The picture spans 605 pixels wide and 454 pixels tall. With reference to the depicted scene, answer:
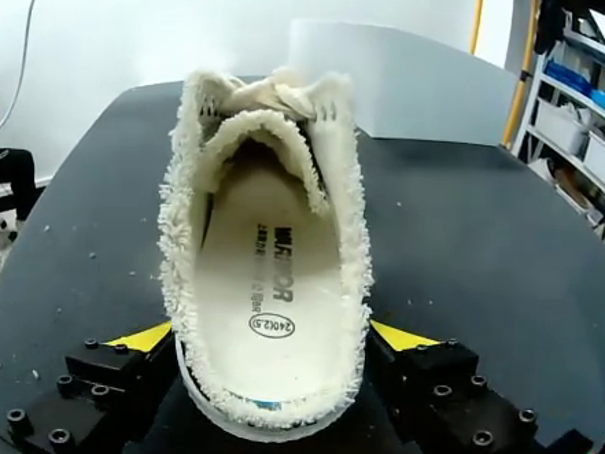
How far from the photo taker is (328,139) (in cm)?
13.4

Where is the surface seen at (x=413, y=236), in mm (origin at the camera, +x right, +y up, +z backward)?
(81, -7, -201)

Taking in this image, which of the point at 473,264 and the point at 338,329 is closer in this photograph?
the point at 338,329

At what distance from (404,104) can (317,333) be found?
315 mm

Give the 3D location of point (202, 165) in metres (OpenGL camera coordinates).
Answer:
(-0.042, 0.026, -0.115)

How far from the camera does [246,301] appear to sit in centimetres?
11.2

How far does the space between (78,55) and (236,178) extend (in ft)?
5.027

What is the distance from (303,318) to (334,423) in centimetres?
4.8

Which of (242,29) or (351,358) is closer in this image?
(351,358)

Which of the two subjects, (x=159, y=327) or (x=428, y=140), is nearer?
(x=159, y=327)

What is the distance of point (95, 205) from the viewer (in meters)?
0.187

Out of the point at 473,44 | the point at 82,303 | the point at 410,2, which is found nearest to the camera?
the point at 82,303

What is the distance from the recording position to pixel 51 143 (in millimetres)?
1129

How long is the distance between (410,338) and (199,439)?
9.0cm

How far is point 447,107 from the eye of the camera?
0.340 metres

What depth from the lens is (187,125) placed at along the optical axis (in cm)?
10.3

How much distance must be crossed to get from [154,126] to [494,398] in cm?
39.4

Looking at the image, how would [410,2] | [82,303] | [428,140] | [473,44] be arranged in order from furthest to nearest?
[410,2] > [473,44] > [428,140] > [82,303]

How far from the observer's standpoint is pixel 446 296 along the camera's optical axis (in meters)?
0.159

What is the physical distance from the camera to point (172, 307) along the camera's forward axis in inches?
3.58

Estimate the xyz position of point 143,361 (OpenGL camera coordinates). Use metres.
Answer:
(-0.047, -0.041, -0.071)

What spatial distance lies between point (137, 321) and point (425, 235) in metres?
0.196

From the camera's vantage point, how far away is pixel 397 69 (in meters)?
0.289
